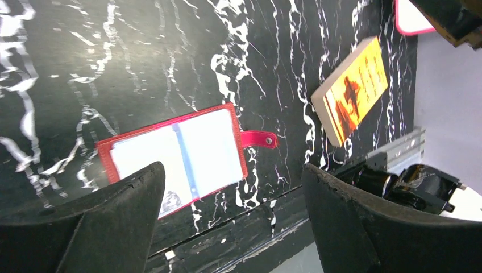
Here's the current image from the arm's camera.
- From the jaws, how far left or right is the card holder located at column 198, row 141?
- The horizontal offset in the image from the tool tip to the card holder located at column 198, row 141 is 4.2 centimetres to the left.
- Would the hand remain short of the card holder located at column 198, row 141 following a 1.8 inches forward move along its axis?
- yes
